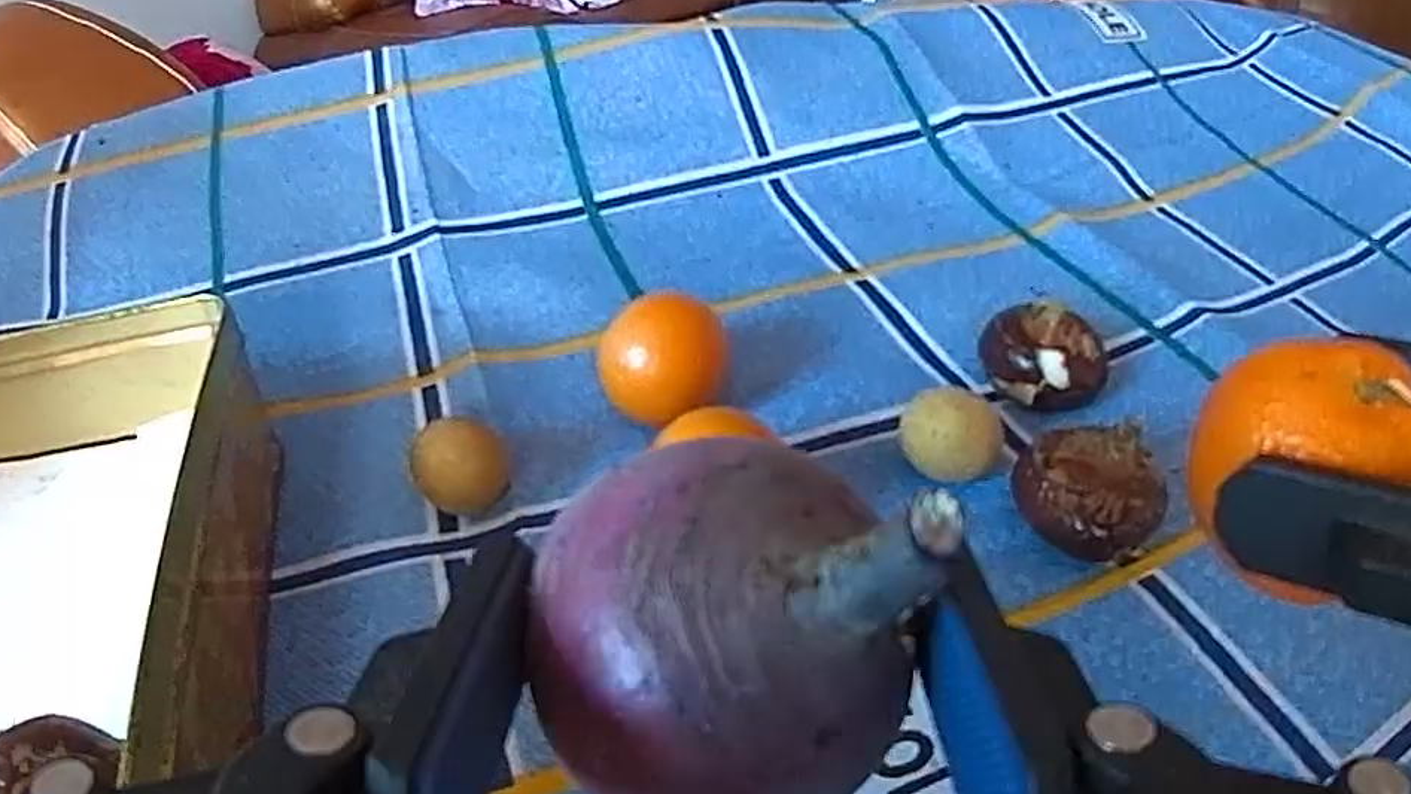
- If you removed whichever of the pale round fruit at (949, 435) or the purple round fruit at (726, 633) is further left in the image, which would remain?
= the pale round fruit
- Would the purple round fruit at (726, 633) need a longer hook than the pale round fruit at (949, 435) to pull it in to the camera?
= no
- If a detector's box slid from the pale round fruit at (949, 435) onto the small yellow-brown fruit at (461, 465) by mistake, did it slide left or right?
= left
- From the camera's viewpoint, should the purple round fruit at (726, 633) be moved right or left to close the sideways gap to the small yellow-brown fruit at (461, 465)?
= left
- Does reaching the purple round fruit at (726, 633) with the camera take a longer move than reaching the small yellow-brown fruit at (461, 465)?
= no
